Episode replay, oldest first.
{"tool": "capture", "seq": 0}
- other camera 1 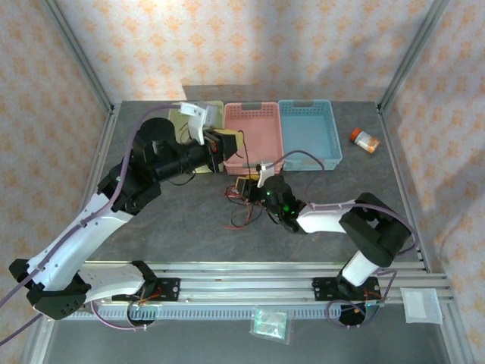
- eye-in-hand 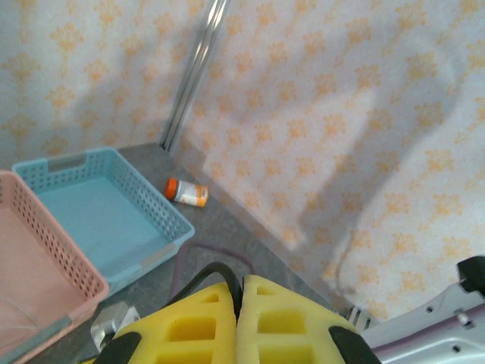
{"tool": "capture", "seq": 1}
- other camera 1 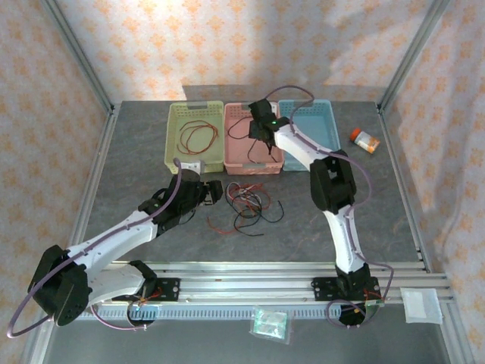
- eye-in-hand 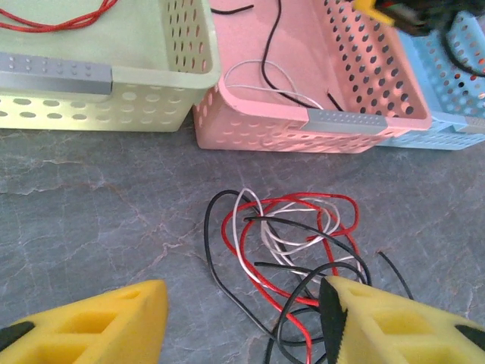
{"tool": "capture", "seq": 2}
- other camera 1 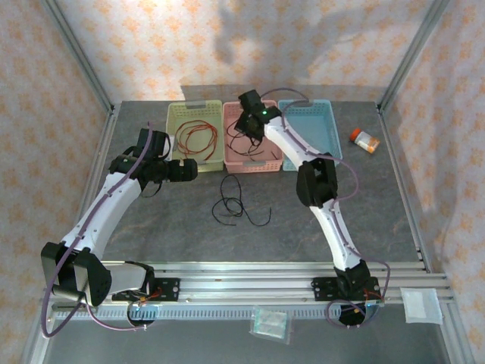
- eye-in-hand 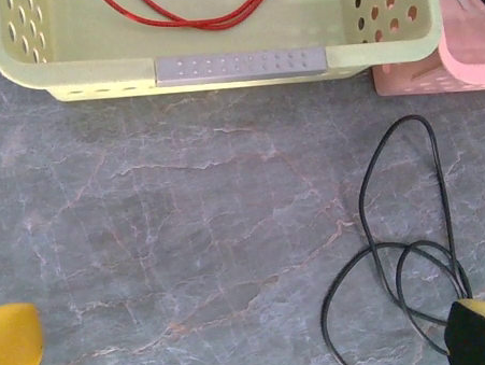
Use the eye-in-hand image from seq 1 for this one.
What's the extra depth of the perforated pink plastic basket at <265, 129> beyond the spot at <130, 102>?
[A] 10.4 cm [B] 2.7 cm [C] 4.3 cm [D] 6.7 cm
C
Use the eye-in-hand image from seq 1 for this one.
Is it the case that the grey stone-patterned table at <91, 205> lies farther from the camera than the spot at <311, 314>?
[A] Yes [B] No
B
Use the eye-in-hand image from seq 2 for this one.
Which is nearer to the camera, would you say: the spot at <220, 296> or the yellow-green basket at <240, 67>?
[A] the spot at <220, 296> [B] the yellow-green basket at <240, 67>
B
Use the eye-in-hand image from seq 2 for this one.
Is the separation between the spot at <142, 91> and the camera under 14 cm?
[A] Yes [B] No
B
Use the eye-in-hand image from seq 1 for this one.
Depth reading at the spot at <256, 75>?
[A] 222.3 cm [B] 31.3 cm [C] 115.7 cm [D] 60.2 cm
B
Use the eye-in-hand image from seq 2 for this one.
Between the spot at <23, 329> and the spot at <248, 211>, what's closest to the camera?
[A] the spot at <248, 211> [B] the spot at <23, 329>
B
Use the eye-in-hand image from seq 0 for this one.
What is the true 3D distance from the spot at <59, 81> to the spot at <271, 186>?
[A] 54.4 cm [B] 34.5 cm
A
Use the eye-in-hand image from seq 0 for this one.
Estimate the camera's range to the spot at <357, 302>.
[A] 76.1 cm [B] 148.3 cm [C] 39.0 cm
A
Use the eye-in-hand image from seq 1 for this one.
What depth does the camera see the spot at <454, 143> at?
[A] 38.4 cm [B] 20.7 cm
A
